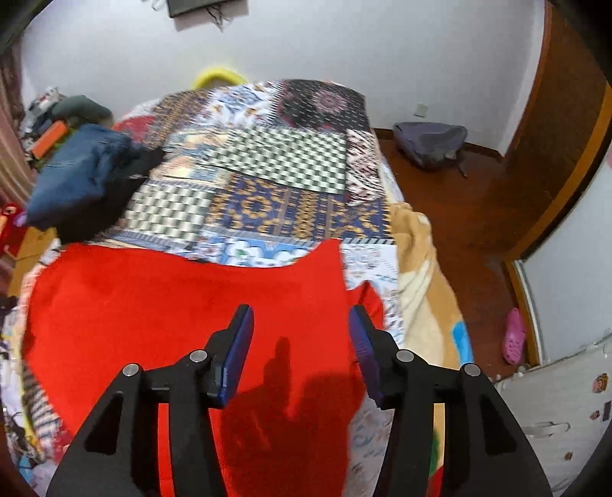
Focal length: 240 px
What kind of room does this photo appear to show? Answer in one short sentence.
It appears to be a bedroom.
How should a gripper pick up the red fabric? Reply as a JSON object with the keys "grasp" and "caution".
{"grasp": "pinch a raised fold or a free edge of the fabric", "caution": "avoid catching the bedding underneath"}
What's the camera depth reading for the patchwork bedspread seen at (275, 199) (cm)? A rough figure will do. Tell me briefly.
Roughly 37 centimetres from the viewpoint.
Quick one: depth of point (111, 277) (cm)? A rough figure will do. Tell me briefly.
Close to 25 centimetres.
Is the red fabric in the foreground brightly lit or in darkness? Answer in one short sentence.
It is brightly lit, with some shadows falling across it.
